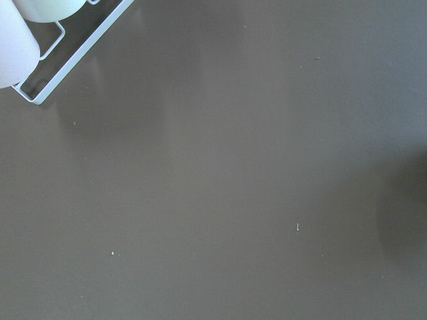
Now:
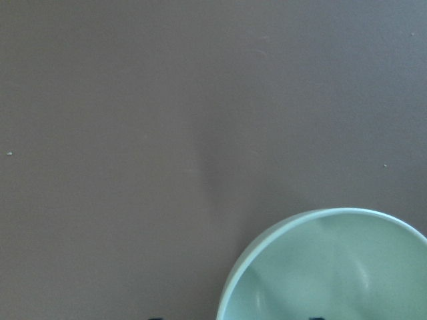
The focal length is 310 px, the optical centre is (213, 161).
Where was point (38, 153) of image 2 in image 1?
[333, 69]
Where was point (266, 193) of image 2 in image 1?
out of view
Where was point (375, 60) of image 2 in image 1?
out of view
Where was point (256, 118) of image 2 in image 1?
out of view
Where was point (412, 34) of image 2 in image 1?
out of view
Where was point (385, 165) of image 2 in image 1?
out of view
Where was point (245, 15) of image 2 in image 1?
out of view
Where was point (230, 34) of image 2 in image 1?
out of view
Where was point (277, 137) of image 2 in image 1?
out of view
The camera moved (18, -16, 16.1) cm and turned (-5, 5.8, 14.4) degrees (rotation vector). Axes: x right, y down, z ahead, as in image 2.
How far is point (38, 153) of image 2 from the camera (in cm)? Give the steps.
Match in image 1: (333, 69)
Lens distortion: small
With the camera's turn undone = (333, 69) rotated by (5, -5.8, -14.4) degrees = (272, 19)
Shift in x = 272 − 38 = 234 px
Pixels from centre = 272 − 213 = 59 px
Depth = (focal length × move right − pixels from centre × move ahead) / shift = (310 × 18 − 59 × 16.1) / 234 = (5580 − 949.9) / 234 = 4630.1 / 234 = 19.8 cm
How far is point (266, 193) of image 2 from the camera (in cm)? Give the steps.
Match in image 1: out of view, so can't triangulate
Depth by eye ≈ 21.3 cm
